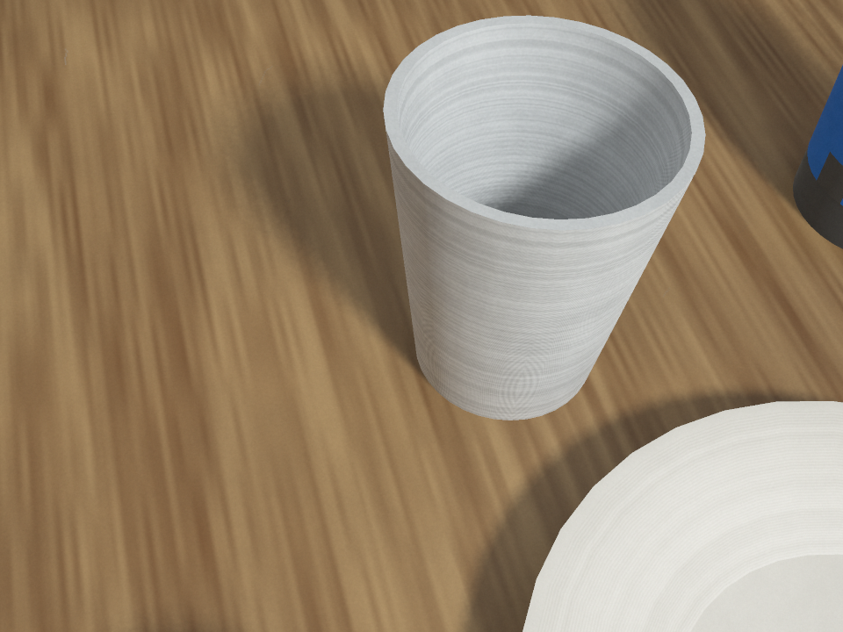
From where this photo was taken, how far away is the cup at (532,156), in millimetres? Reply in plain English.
The camera is 289 millimeters from the cup at (532,156).
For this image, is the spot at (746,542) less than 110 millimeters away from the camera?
no
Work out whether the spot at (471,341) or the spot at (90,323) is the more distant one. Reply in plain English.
The spot at (90,323) sits farther back.
